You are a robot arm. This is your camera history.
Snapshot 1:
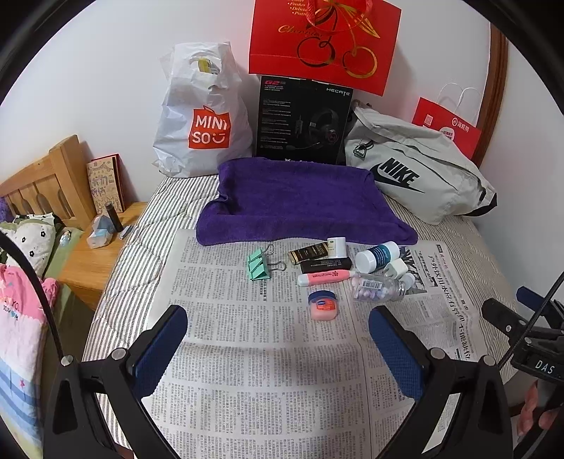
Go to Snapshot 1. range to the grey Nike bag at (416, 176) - 16 inches
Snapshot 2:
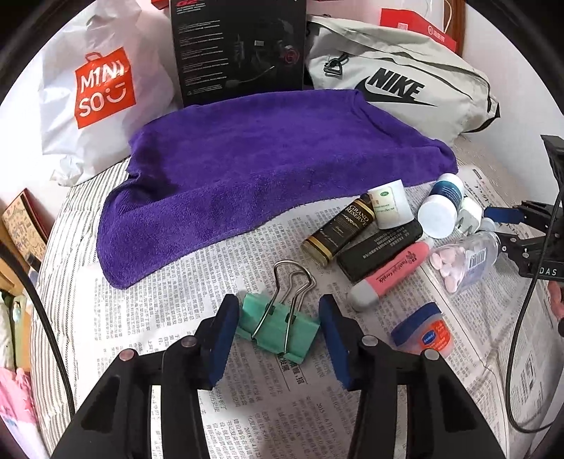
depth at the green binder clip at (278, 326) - 4 inches
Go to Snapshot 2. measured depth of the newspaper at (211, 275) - 5 inches
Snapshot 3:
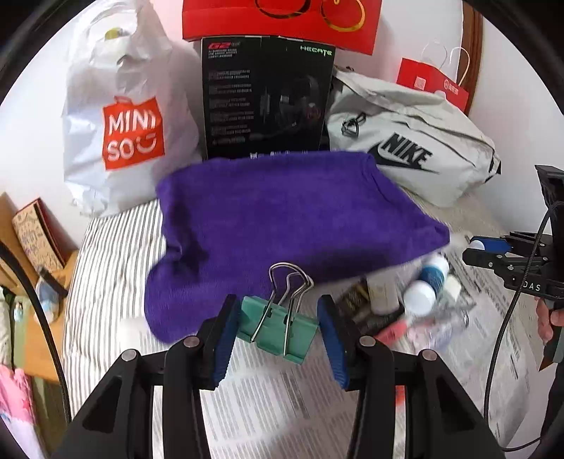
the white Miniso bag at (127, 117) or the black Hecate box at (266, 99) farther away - The black Hecate box
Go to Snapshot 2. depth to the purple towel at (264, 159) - 8 inches
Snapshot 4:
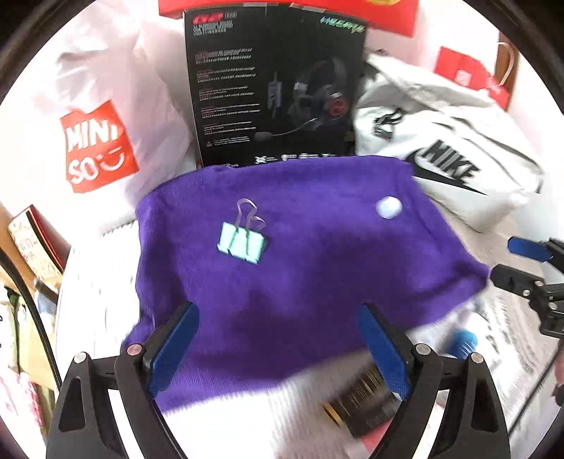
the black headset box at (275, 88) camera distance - 8 inches
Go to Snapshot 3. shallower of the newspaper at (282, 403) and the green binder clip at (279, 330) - The green binder clip
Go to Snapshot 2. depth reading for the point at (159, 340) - 4 inches
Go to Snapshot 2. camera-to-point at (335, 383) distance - 4 inches
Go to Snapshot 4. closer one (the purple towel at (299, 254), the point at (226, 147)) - The purple towel at (299, 254)
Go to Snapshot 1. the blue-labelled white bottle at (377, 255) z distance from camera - 12 inches
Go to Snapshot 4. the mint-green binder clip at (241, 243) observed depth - 8 inches
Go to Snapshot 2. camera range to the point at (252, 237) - 6 inches
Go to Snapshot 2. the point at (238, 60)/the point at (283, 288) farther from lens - The point at (238, 60)
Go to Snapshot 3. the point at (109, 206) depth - 10 inches
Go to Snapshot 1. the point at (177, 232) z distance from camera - 13 inches
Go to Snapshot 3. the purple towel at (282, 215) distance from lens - 11 inches
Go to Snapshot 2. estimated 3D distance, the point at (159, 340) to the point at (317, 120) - 13 inches
